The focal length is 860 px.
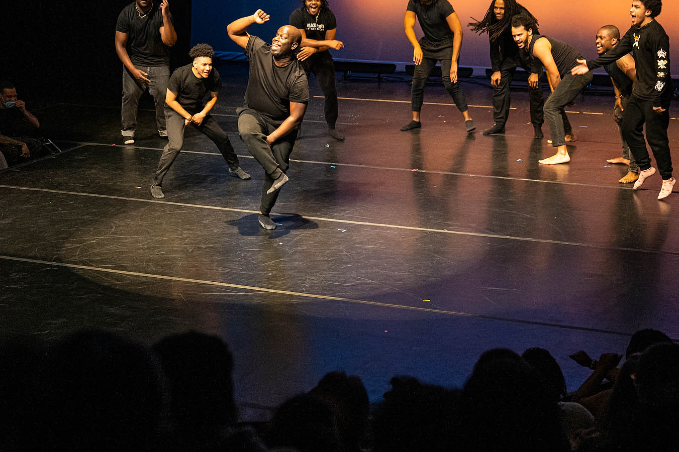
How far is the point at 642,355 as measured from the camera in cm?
235

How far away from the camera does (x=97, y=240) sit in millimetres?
5933

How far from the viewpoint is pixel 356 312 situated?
480 centimetres

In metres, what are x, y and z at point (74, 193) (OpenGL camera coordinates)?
(-2.24, 0.28, -7.19)

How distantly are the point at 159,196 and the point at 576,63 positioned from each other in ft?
15.1

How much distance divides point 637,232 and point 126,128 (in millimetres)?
5494

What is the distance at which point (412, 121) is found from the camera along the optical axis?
1041cm

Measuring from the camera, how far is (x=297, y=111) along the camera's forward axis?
6186 mm

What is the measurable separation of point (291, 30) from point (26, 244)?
2.38m

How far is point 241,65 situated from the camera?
53.6 feet

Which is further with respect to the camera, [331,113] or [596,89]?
[596,89]

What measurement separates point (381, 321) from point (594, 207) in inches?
121

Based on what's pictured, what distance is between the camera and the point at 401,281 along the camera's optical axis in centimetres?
531

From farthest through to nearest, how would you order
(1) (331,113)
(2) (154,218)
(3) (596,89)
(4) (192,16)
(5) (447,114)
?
(4) (192,16) → (3) (596,89) → (5) (447,114) → (1) (331,113) → (2) (154,218)

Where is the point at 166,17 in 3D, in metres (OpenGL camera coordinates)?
(-1.78, 2.13, -8.81)

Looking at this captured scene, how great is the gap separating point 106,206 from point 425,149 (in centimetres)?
378

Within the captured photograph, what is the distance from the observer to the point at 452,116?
11477 millimetres

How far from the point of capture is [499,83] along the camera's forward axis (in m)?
10.0

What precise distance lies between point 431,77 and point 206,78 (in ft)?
30.0

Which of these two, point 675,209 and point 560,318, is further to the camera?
point 675,209

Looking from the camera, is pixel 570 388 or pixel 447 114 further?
pixel 447 114

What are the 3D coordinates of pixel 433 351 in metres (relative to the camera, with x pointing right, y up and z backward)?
(0.47, -0.62, -4.31)

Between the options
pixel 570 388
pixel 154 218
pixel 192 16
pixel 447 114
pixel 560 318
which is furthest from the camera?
pixel 192 16
